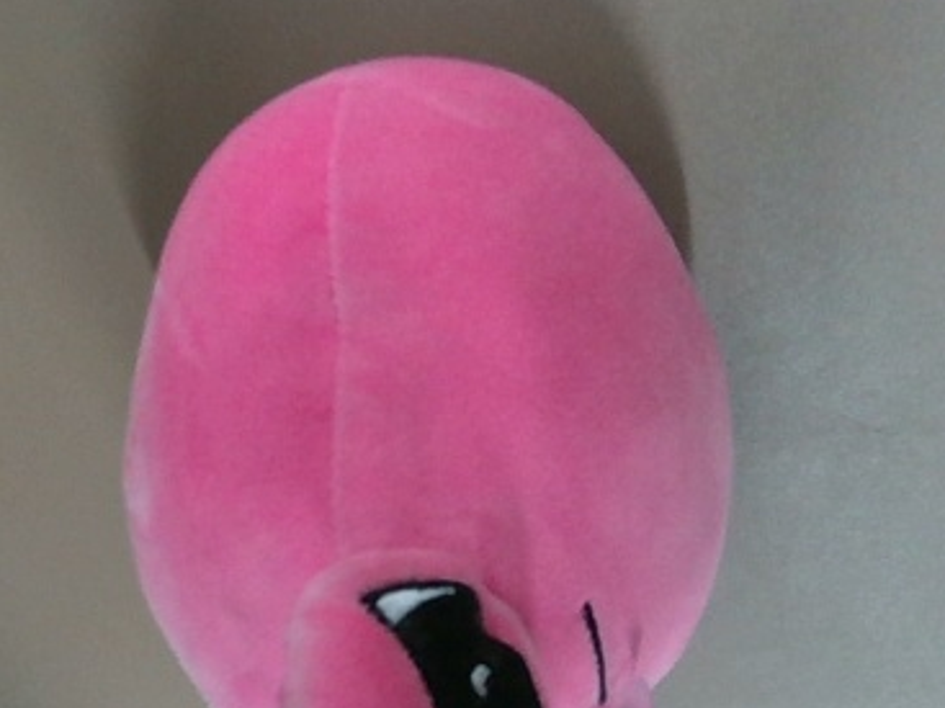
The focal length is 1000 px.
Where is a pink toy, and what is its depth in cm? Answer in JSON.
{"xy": [428, 475], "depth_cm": 16.3}
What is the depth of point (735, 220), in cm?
25.1
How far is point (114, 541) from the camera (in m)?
0.381
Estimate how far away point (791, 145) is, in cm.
23.7
